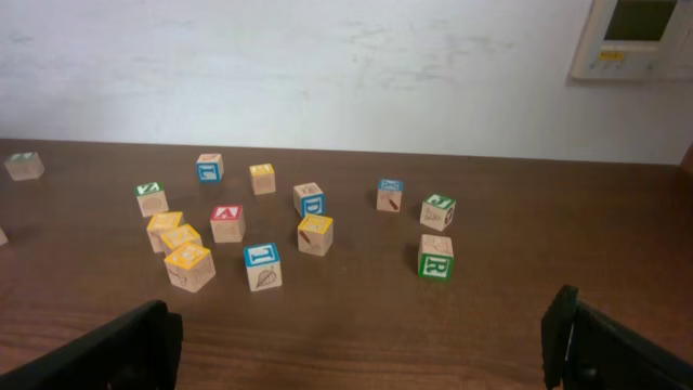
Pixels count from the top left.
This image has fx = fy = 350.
From where the picture was taken, the point at 601,102 is about 22.0 inches away.
Taking depth into account, the point at 683,270 and the point at 363,143 are 17.5 inches apart.
Relative to the camera, the point at 406,96 sits at a depth of 22.5 inches.
When the point at 462,78 and the point at 683,270 are compared by camera distance, the farther is the point at 462,78.
The distance from the camera to the point at 391,147 is 24.4 inches.
Judging by eye, the point at 629,358 is 2.6 inches from the camera.
Seen from the camera, the point at 363,143 lies at a depth of 24.3 inches.
The point at 462,78 and the point at 601,102 sit about 9.0 inches from each other.
